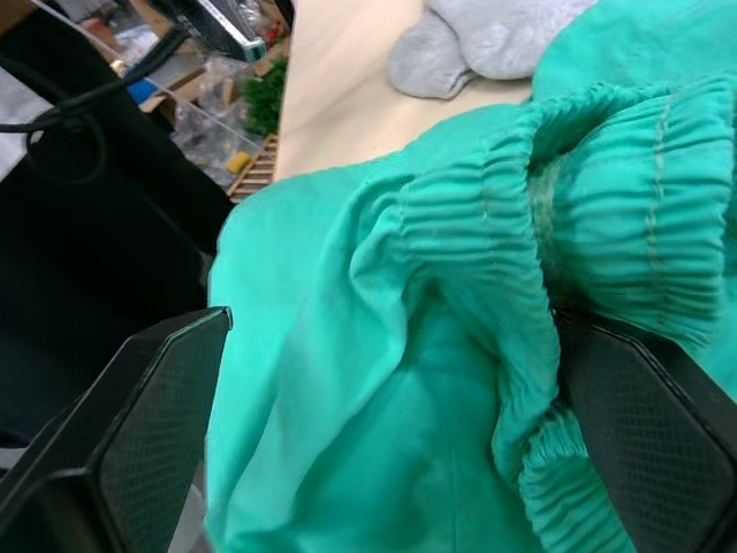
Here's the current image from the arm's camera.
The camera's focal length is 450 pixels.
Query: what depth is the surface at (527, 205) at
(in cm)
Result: Approximately 7.2 cm.
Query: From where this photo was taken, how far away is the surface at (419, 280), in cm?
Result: Roughly 9.2 cm from the viewpoint.
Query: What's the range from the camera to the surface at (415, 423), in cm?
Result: 10.2 cm.
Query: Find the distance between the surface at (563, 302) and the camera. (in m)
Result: It's 0.095 m away.
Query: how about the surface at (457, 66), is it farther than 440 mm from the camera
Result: no
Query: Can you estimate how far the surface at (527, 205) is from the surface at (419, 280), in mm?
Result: Just about 28 mm.
